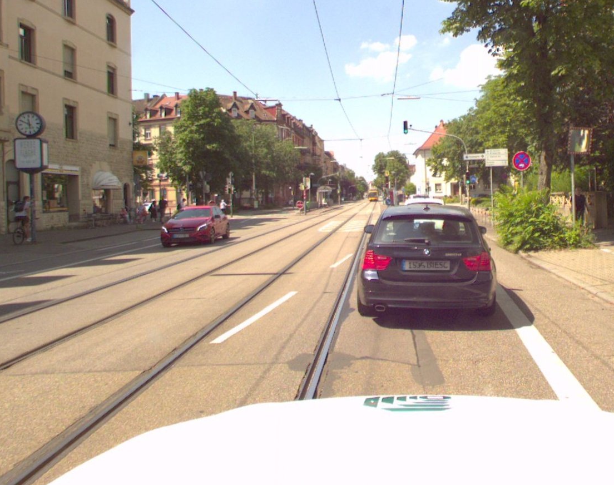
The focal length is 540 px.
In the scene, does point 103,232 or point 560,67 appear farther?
point 103,232

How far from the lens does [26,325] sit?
7826mm

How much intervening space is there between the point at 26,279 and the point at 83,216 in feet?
76.0

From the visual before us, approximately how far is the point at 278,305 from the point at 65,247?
1802 cm

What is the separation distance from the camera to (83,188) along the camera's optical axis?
115ft

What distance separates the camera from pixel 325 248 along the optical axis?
16499 mm

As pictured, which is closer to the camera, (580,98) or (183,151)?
(580,98)

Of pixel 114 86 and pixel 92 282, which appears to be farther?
pixel 114 86

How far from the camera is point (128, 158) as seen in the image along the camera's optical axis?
40.9 metres

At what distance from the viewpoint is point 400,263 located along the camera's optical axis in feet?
20.3

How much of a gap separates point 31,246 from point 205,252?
9434 mm

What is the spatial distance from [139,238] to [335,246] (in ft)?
46.8

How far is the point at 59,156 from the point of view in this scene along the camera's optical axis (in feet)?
107

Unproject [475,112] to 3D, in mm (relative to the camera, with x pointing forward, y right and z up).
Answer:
(50271, 16860, 12663)

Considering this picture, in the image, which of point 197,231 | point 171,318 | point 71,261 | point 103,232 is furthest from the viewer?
point 103,232

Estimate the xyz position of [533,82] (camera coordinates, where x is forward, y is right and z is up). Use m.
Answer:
(13.78, 6.32, 4.36)

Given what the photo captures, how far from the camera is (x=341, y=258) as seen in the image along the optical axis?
13.3 m

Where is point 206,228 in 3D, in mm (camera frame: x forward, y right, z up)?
(20768, -3459, 579)

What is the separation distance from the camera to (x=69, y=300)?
9750 millimetres

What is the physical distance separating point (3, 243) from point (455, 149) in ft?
134

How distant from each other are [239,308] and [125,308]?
176 centimetres

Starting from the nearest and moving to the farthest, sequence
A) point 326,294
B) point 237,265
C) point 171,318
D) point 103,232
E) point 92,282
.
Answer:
point 171,318 < point 326,294 < point 92,282 < point 237,265 < point 103,232

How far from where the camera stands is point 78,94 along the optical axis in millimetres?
34465
